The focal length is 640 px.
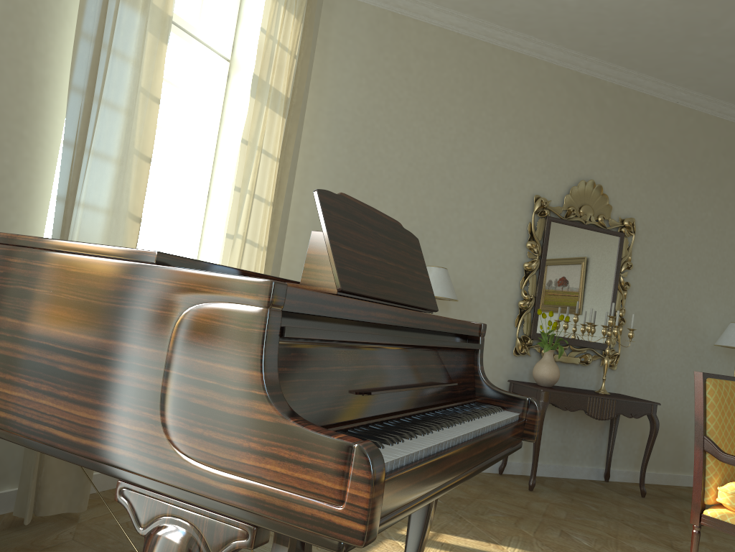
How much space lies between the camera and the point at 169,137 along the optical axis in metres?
3.96

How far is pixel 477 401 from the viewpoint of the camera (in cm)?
241

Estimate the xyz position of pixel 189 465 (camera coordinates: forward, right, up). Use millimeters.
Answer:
(1164, -325, -346)

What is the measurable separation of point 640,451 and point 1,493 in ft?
16.6

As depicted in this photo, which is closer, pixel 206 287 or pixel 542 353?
pixel 206 287

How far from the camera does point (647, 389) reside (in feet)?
19.0

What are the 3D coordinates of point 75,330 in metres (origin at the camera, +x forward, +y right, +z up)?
(1.33, -0.61, -0.11)

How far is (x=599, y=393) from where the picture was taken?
5222 millimetres

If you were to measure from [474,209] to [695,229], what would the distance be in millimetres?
2348

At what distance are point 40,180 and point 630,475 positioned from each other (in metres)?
5.24

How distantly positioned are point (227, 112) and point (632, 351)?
4040 millimetres

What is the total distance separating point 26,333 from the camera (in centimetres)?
139

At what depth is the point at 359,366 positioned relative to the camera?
4.99ft

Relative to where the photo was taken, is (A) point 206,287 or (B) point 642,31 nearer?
(A) point 206,287

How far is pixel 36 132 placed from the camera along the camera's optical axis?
2815mm

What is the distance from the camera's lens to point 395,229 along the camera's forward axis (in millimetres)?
2016

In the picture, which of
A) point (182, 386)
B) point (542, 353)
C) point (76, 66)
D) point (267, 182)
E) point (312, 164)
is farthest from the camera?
point (542, 353)

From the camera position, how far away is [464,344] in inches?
87.1

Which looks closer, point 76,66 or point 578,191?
point 76,66

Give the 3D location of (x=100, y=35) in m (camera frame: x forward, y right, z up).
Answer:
(2.80, -1.18, 1.06)

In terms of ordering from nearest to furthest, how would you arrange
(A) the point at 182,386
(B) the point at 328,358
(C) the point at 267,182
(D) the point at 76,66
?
(A) the point at 182,386 < (B) the point at 328,358 < (D) the point at 76,66 < (C) the point at 267,182

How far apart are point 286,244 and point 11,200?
7.05 feet

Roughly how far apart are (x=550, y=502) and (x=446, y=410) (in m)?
2.99
